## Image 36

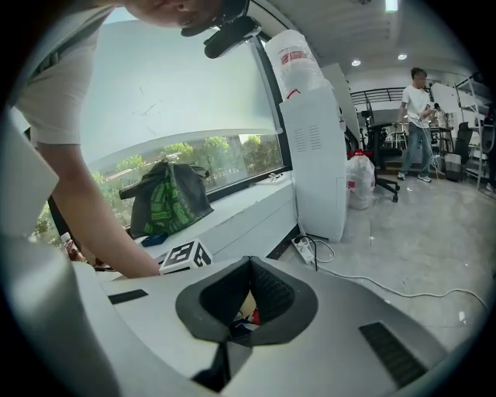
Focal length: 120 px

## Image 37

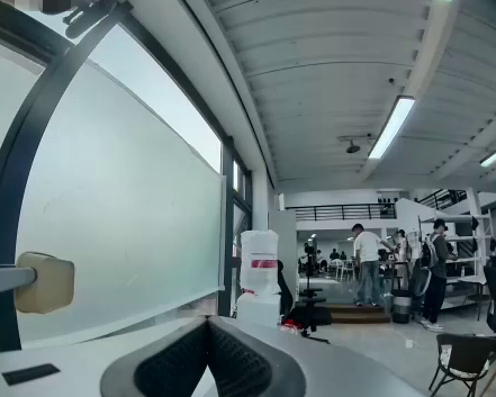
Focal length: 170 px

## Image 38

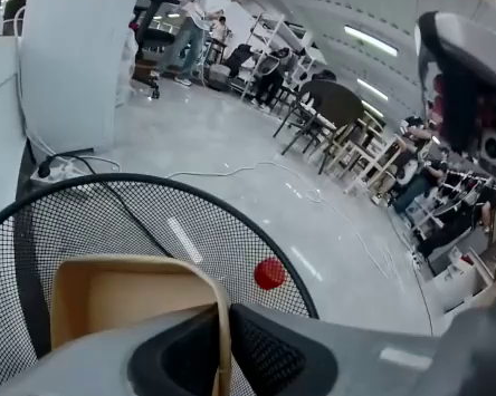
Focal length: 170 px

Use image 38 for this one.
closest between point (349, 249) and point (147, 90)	Point (349, 249).
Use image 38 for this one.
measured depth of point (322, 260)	604 mm.
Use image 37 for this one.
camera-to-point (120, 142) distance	686 mm.
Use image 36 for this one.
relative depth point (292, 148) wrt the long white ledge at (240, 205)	108 mm.
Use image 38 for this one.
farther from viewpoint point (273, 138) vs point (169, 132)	Point (273, 138).
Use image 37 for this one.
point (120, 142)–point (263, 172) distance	2387 mm.
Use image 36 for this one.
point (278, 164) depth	1211 mm.
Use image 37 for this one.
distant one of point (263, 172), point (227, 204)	Point (263, 172).
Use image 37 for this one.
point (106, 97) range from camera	606 mm.
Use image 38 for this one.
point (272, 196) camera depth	764 mm.
